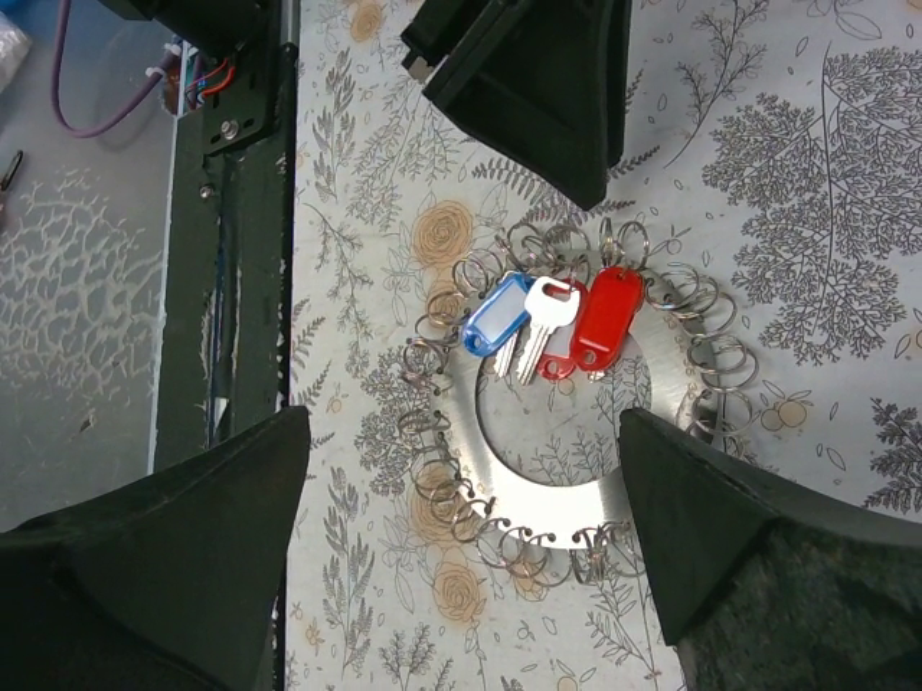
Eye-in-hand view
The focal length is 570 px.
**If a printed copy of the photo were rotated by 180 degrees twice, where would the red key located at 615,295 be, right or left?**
right

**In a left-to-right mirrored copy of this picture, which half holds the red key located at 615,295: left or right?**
left

